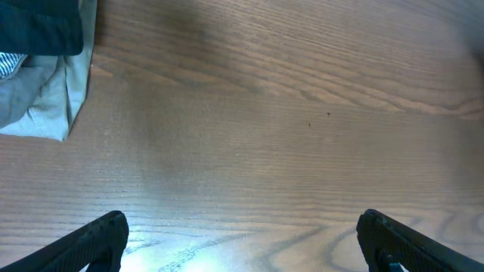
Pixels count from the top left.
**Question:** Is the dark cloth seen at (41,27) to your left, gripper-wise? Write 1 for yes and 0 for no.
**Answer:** 1

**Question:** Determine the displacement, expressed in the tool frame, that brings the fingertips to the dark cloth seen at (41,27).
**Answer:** left 152 mm, up 65 mm and forward 130 mm

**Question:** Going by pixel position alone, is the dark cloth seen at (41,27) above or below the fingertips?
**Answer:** above

